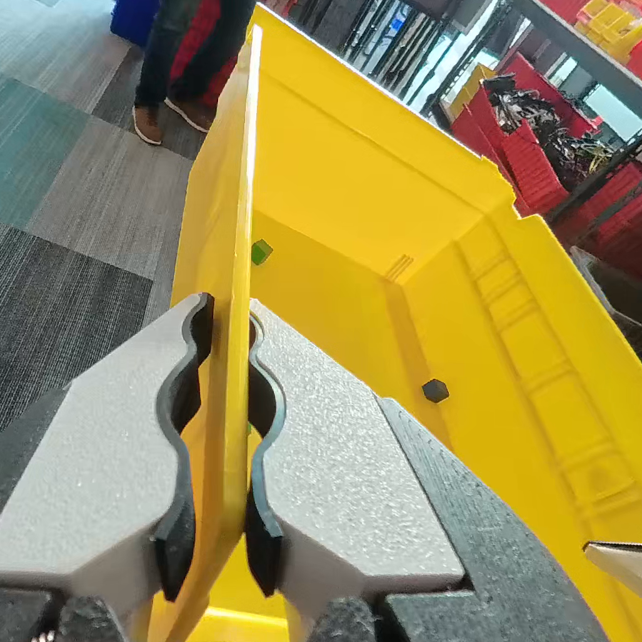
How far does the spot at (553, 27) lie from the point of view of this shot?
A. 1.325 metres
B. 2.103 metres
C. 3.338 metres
B

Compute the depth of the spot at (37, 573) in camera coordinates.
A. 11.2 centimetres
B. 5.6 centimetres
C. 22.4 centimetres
B

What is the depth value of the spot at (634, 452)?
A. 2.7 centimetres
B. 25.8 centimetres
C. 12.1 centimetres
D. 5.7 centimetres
B

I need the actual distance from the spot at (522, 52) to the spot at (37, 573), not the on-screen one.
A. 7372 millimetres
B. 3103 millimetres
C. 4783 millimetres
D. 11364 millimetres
B

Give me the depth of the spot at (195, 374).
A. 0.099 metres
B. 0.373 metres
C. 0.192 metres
A

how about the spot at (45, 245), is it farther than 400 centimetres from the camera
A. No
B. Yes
A

